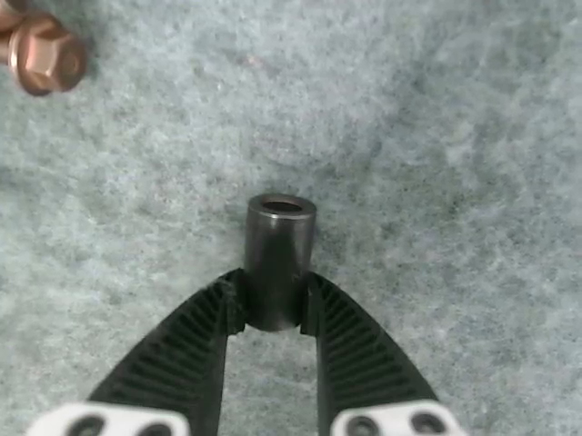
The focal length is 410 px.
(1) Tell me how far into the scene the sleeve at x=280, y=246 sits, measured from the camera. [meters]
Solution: The camera is 0.107 meters from the sleeve at x=280, y=246.
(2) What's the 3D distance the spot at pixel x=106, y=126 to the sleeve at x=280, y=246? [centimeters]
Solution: 6.1 centimeters
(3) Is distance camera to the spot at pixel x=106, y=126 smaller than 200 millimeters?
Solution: yes
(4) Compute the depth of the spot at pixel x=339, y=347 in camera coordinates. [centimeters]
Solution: It's roughly 9.6 centimeters from the lens.
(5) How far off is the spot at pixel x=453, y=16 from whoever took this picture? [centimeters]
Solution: Depth: 11.3 centimeters.
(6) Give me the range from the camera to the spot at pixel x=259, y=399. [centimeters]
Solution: Roughly 13.6 centimeters from the viewpoint.
